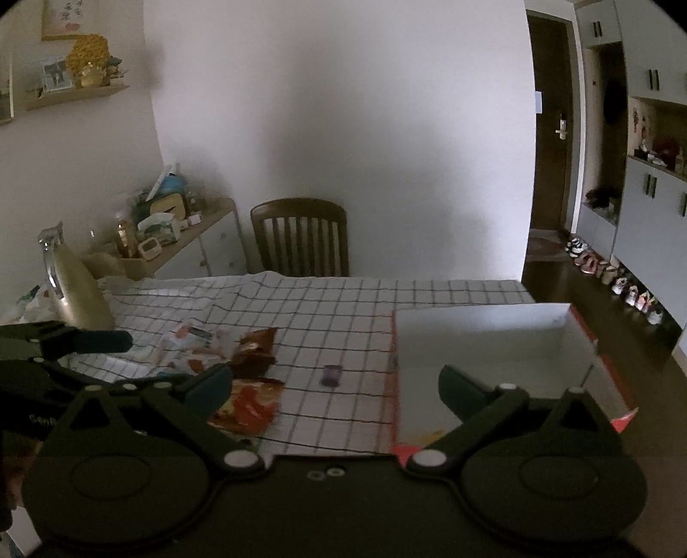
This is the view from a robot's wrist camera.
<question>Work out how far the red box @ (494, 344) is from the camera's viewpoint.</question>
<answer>The depth is 43.0 centimeters.</answer>
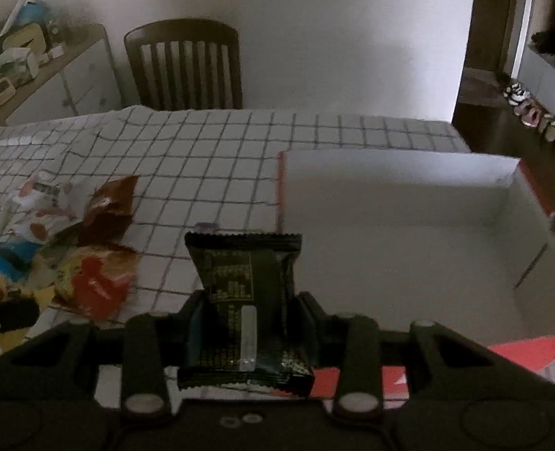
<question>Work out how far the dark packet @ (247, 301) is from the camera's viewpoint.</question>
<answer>The depth is 12.7 centimeters.</answer>
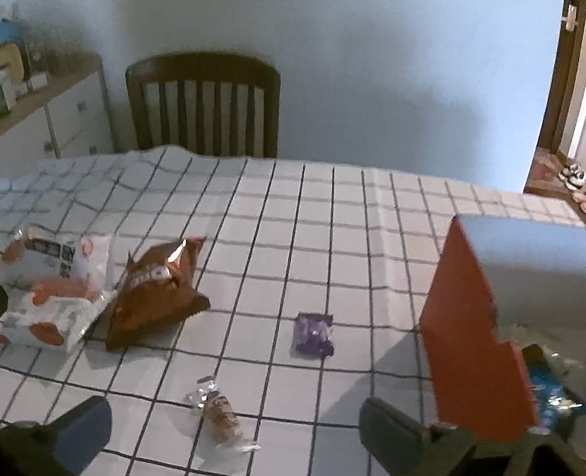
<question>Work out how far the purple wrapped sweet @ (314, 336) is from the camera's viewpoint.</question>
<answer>The depth is 32.2 centimeters.</answer>
